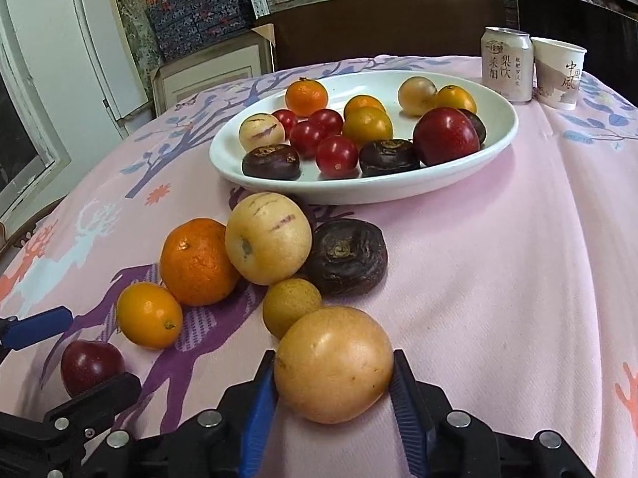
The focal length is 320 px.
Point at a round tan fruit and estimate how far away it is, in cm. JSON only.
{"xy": [269, 230], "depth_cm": 13.0}
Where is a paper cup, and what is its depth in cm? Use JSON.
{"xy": [559, 63], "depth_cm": 22.7}
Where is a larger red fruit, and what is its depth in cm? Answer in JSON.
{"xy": [444, 132], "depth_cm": 15.9}
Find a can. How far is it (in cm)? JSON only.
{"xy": [507, 51], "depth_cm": 24.4}
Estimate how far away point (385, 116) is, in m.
0.209
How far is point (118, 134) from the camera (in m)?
1.084
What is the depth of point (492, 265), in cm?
15.2
